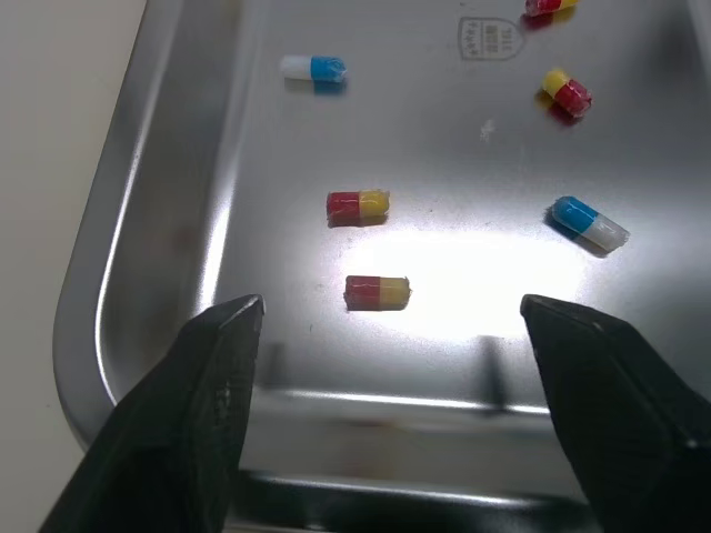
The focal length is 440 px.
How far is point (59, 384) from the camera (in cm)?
10.2
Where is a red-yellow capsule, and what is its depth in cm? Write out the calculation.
Position in the image: (369, 293)
Endpoints: (344, 292), (409, 295)
Size in the image = sqrt((409 - 344)**2 + (295 - 292)**2) = 65 px
Physical size ~ 1.8 cm
Distance from the camera = focal length * physical size / size in the image = 440 * 1.8 / 65 = 12.2 cm
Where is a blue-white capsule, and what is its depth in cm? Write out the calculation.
Position in the image: (576, 215)
Endpoints: (555, 203), (623, 244)
Size in the image = sqrt((623 - 555)**2 + (244 - 203)**2) = 79 px
Physical size ~ 2.2 cm
Distance from the camera = focal length * physical size / size in the image = 440 * 2.2 / 79 = 12.3 cm
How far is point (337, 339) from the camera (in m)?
0.12
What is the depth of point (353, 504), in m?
0.09
